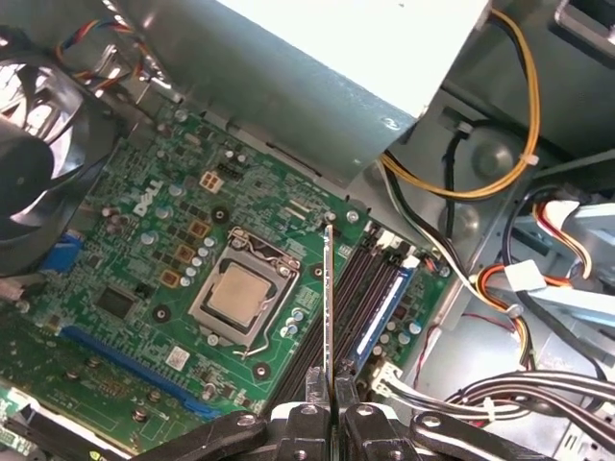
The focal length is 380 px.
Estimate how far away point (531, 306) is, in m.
0.195
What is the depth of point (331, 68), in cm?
11.5
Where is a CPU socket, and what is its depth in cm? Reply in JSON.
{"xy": [248, 285], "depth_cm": 24.6}
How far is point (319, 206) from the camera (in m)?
0.256
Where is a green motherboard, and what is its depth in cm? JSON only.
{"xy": [190, 288], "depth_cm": 24.9}
